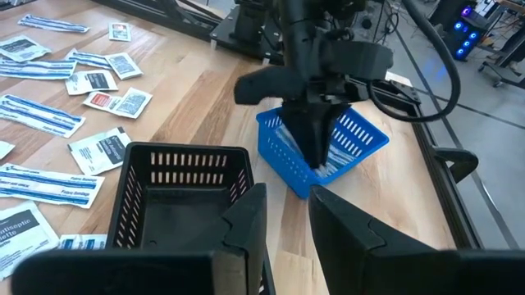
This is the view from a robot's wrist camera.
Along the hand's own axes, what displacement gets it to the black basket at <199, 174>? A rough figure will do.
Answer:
left: 78mm, down: 69mm and forward: 156mm
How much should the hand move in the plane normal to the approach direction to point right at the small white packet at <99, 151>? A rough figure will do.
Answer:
left: 189mm and down: 49mm
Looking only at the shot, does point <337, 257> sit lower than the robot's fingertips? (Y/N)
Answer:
Y
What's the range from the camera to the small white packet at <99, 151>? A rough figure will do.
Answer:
~288mm
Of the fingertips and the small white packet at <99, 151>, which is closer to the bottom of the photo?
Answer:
the fingertips
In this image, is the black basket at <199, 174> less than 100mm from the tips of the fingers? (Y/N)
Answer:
N
